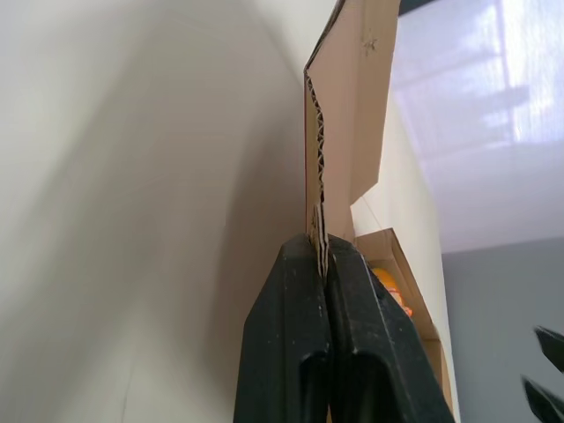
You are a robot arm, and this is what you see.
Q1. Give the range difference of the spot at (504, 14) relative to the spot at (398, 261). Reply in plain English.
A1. 371 mm more distance.

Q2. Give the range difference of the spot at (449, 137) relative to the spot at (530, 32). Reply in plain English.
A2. 139 mm more distance.

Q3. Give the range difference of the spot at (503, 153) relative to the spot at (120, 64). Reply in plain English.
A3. 722 mm more distance.

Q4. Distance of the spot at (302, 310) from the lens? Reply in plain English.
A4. Depth: 62 mm.

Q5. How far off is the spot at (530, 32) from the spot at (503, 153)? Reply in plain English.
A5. Straight line: 272 mm.

